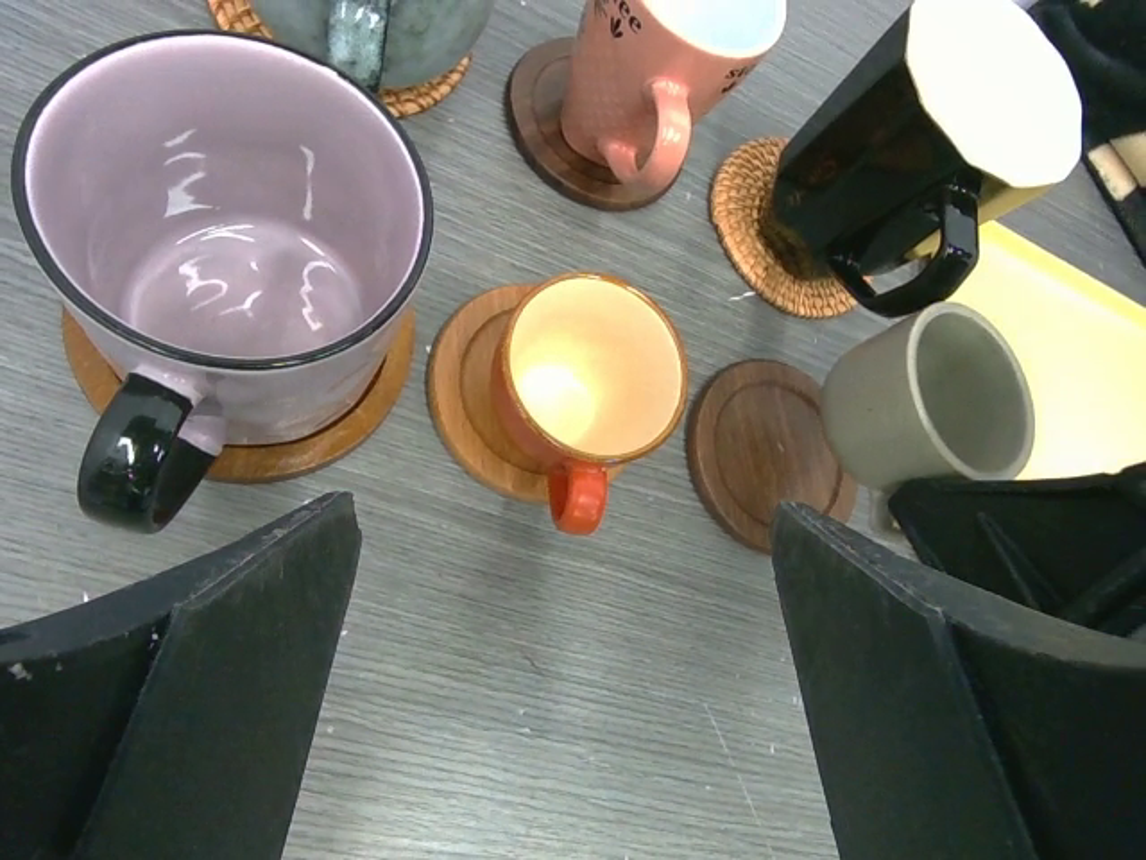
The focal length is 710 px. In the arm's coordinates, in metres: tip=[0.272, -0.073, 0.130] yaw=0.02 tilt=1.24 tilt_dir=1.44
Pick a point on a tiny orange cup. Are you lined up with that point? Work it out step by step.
Tiny orange cup: at (591, 368)
Going straight down, the gripper lands at: (437, 574)
Gap right in the image ≈ 0.031 m
Gap up in the image ≈ 0.059 m
Image right, in the arm's axes = (cos(yaw), sin(yaw)) = (cos(0.02), sin(0.02)) = (1.000, 0.020)
Image up, in the arm's axes = (-sin(yaw), cos(yaw)) = (-0.020, 1.000)
Move = gap right × image right + gap up × image up = 0.031 × (1.000, 0.020) + 0.059 × (-0.020, 1.000) = (0.030, 0.060) m
Goal = tip + move = (0.272, -0.073) + (0.030, 0.060) = (0.302, -0.013) m
Distance to move = √(0.030² + 0.060²) = 0.067 m
Lined up (within 0.02 m)? 0.067 ≥ 0.02, so no
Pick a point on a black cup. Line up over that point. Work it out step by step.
Black cup: at (878, 180)
Going straight down, the gripper lands at: (437, 574)
Gap right in the image ≈ 0.138 m
Gap up in the image ≈ 0.145 m
Image right, in the arm's axes = (cos(yaw), sin(yaw)) = (cos(0.02), sin(0.02)) = (1.000, 0.020)
Image up, in the arm's axes = (-sin(yaw), cos(yaw)) = (-0.020, 1.000)
Move = gap right × image right + gap up × image up = 0.138 × (1.000, 0.020) + 0.145 × (-0.020, 1.000) = (0.135, 0.148) m
Goal = tip + move = (0.272, -0.073) + (0.135, 0.148) = (0.407, 0.075) m
Distance to move = √(0.135² + 0.148²) = 0.200 m
Lined up before moving (within 0.02 m)? 0.200 ≥ 0.02, so no
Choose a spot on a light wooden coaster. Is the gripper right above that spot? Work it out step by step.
Light wooden coaster: at (468, 341)
Going straight down, the gripper lands at: (437, 574)
Gap right in the image ≈ 0.004 m
Gap up in the image ≈ 0.087 m
Image right, in the arm's axes = (cos(yaw), sin(yaw)) = (cos(0.02), sin(0.02)) = (1.000, 0.020)
Image up, in the arm's axes = (-sin(yaw), cos(yaw)) = (-0.020, 1.000)
Move = gap right × image right + gap up × image up = 0.004 × (1.000, 0.020) + 0.087 × (-0.020, 1.000) = (0.002, 0.087) m
Goal = tip + move = (0.272, -0.073) + (0.002, 0.087) = (0.274, 0.014) m
Distance to move = √(0.002² + 0.087²) = 0.087 m
Lined up (within 0.02 m)? 0.087 ≥ 0.02, so no
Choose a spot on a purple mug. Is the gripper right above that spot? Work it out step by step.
Purple mug: at (224, 210)
Going straight down, the gripper lands at: (437, 574)
Gap right in the image ≈ -0.084 m
Gap up in the image ≈ 0.104 m
Image right, in the arm's axes = (cos(yaw), sin(yaw)) = (cos(0.02), sin(0.02)) = (1.000, 0.020)
Image up, in the arm's axes = (-sin(yaw), cos(yaw)) = (-0.020, 1.000)
Move = gap right × image right + gap up × image up = -0.084 × (1.000, 0.020) + 0.104 × (-0.020, 1.000) = (-0.086, 0.102) m
Goal = tip + move = (0.272, -0.073) + (-0.086, 0.102) = (0.186, 0.029) m
Distance to move = √((-0.086)² + 0.102²) = 0.133 m
Lined up (within 0.02 m)? 0.133 ≥ 0.02, so no
